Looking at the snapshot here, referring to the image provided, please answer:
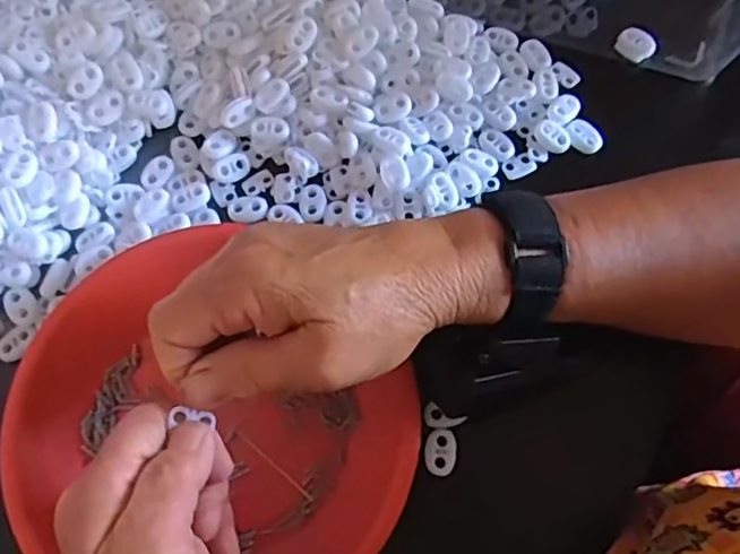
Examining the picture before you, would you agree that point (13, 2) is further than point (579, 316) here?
Yes

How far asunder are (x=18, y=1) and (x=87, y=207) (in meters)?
0.121

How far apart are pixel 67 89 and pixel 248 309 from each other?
0.696 feet

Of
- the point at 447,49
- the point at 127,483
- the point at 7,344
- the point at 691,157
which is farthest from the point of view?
the point at 691,157

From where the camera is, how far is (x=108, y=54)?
1.236ft

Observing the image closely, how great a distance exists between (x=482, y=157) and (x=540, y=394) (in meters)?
0.138

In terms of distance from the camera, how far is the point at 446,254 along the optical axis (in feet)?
0.856

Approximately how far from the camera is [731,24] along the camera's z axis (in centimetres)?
38.4

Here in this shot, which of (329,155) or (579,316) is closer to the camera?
(579,316)

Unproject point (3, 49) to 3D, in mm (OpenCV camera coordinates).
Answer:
(-200, -125, 355)

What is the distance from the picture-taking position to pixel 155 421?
256mm

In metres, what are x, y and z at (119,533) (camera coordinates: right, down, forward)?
(-0.084, 0.086, 0.217)

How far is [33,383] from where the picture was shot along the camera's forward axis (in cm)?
32.0

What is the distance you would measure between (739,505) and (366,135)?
25.5 centimetres

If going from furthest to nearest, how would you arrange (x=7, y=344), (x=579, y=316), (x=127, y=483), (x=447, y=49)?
1. (x=447, y=49)
2. (x=7, y=344)
3. (x=579, y=316)
4. (x=127, y=483)

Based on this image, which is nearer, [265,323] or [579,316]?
[265,323]

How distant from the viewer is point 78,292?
1.098ft

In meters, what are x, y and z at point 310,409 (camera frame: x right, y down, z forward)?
(-0.030, 0.068, 0.332)

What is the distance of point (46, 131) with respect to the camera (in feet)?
1.179

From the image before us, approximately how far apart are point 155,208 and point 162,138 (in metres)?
0.047

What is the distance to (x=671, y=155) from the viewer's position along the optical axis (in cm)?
43.4

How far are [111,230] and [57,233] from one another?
28 millimetres

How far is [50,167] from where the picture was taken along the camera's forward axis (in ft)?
1.167
